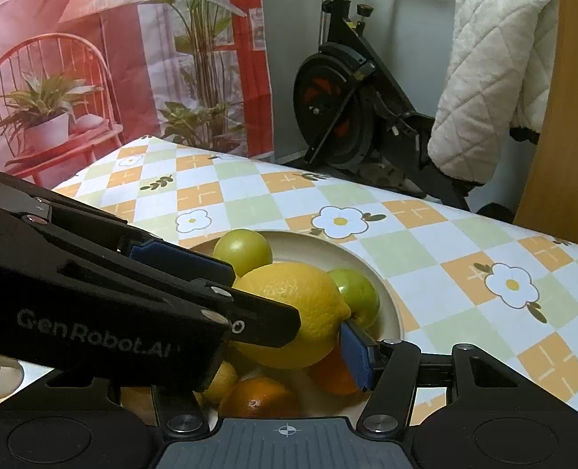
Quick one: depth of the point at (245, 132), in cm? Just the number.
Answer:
110.4
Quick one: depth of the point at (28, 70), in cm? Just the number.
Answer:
60.3
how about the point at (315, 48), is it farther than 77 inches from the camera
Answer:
No.
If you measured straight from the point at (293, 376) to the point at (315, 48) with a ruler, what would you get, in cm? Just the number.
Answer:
153.9
